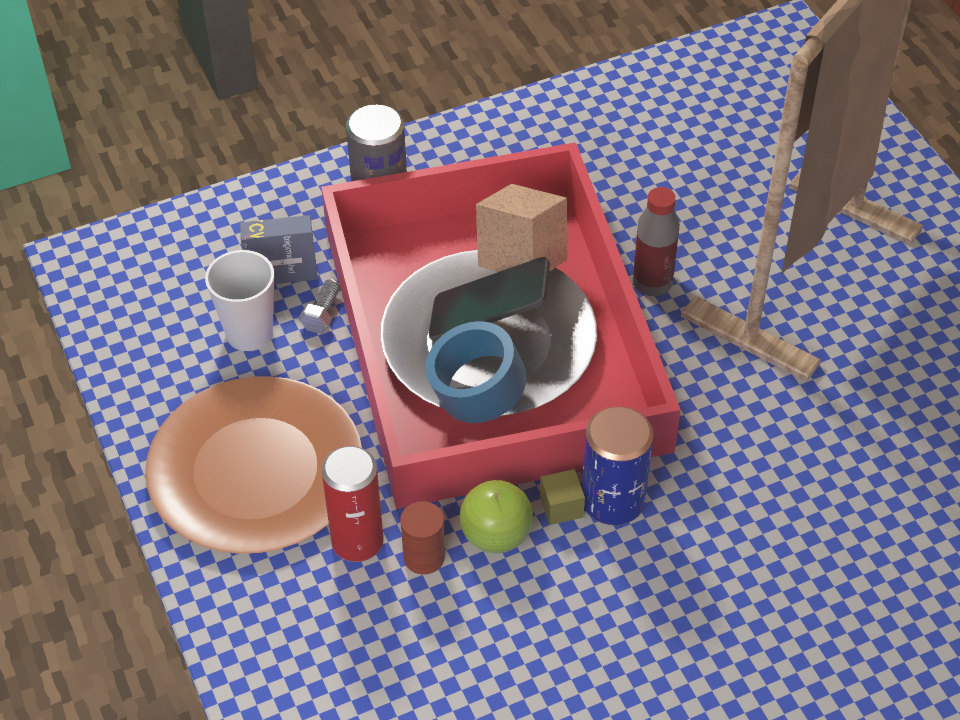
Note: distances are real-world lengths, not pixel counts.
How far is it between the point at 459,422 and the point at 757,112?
60.2cm

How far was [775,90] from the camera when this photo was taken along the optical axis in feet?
7.148

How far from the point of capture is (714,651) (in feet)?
5.527

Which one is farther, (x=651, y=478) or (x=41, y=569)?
(x=41, y=569)

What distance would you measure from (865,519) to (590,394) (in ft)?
1.045

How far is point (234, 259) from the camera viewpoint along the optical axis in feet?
6.196

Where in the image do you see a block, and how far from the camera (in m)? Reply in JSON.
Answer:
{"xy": [562, 497], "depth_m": 1.754}

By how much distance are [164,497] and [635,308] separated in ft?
1.750

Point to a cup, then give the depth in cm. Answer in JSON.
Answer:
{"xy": [243, 297], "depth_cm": 192.9}

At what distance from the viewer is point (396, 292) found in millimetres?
1942

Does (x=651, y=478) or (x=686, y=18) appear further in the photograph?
(x=686, y=18)

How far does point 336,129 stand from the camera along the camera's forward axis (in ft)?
10.444

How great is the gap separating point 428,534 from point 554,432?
0.564ft

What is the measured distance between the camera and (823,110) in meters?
1.702

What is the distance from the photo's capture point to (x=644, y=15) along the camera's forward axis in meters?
3.376

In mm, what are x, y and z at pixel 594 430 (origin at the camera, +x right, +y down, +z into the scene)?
(112, 69, 1700)

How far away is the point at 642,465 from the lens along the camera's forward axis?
170.4 cm

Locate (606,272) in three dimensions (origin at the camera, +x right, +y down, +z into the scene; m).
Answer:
(0.141, -0.098, 1.938)

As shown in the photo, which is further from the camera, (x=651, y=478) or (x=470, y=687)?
(x=651, y=478)
